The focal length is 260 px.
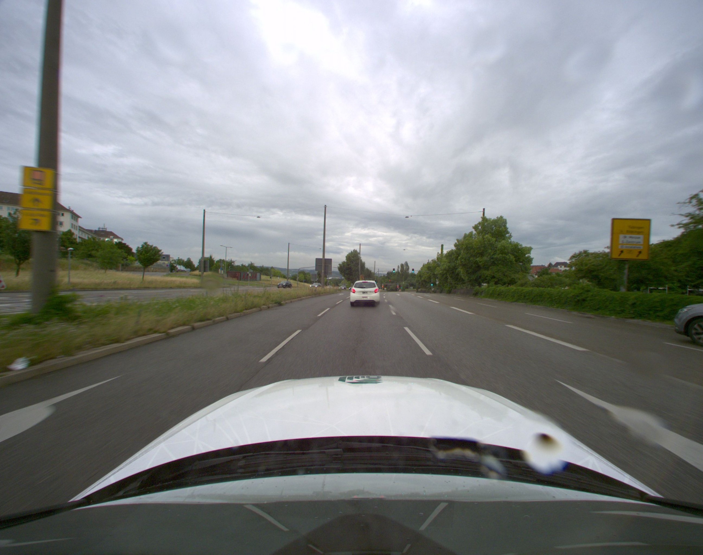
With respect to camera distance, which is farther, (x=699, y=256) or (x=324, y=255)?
(x=324, y=255)

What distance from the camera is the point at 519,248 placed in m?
28.6

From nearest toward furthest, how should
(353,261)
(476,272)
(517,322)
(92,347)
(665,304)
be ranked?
1. (92,347)
2. (517,322)
3. (665,304)
4. (476,272)
5. (353,261)

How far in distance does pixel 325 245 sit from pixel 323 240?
721 millimetres

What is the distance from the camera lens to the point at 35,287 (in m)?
20.6

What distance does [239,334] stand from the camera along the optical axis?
7.12 meters

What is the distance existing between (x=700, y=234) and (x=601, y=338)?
33.7 feet

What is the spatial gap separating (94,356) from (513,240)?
32434 mm

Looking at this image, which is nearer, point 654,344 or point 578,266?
point 654,344

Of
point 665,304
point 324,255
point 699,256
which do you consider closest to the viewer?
point 665,304

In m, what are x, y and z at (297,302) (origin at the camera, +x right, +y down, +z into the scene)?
(-3.87, 1.72, 17.30)

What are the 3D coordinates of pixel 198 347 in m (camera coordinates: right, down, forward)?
(-3.51, 1.56, 5.85)

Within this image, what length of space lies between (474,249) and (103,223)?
31775 mm

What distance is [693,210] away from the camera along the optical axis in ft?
36.2

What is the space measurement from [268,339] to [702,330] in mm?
10922

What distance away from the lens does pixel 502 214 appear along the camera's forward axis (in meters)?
31.0

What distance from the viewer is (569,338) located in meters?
6.66

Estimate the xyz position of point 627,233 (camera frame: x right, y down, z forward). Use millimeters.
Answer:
(13153, -2057, 12778)

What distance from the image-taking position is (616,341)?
657cm

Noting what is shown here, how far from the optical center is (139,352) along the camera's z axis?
5.50 meters

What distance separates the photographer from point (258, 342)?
625 cm

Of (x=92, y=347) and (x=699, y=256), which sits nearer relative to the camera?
(x=92, y=347)

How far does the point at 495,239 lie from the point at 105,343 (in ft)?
104
